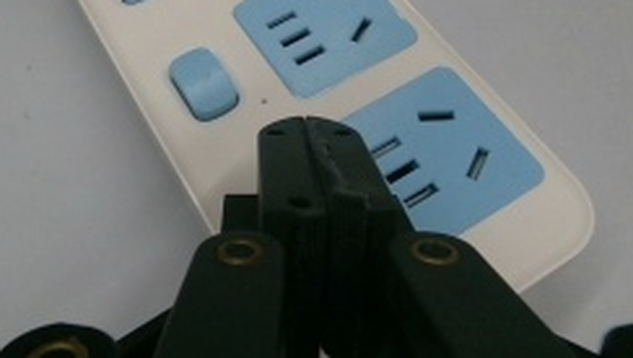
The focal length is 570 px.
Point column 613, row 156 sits 15.5 centimetres from the camera.
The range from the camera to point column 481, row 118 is 12.5 centimetres.
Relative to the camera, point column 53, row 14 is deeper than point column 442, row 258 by 9.7 centimetres.
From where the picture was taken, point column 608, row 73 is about 16.6 centimetres away.
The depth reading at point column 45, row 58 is 16.6 centimetres.
